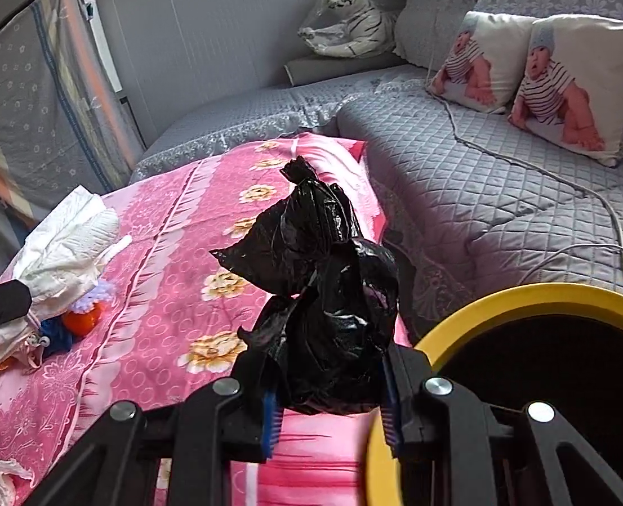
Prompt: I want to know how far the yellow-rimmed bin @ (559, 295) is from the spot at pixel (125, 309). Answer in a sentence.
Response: The yellow-rimmed bin @ (559, 295) and the spot at pixel (125, 309) are 41.7 cm apart.

